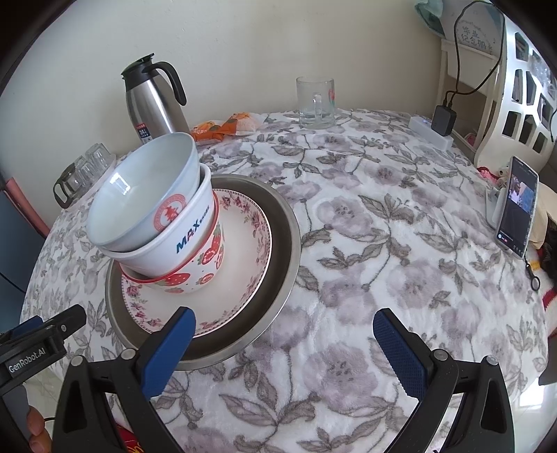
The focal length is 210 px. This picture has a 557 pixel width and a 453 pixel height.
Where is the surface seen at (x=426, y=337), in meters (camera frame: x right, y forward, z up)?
(0.152, 0.172, -0.097)

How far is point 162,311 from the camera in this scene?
7.48 inches

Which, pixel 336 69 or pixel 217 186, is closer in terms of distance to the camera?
pixel 217 186

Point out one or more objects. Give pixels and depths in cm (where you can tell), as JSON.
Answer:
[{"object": "tilted white bowl", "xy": [146, 199], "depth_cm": 15.6}, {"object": "phone", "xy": [519, 206]}, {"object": "strawberry bowl", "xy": [205, 268], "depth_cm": 17.3}, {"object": "pink-flowered plate", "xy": [244, 251], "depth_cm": 22.8}, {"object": "steel thermos jug", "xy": [153, 101], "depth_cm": 33.3}, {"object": "glass mug", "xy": [315, 103]}]

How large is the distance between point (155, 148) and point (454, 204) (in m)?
0.41

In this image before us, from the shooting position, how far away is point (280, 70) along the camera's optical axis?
0.43 m

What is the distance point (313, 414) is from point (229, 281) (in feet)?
0.52

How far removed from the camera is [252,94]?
1.592ft

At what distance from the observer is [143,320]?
0.553 feet

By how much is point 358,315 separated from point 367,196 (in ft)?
0.56

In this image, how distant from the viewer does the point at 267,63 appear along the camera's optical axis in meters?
0.41

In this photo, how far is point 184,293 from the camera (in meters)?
0.21

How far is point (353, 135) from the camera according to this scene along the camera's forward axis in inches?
15.34

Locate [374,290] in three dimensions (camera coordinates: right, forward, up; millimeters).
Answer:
(98, 212, -48)

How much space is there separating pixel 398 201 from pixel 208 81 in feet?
1.84

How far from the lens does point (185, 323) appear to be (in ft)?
0.31

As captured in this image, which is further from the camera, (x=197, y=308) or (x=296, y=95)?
(x=296, y=95)

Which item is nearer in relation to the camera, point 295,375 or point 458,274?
point 295,375
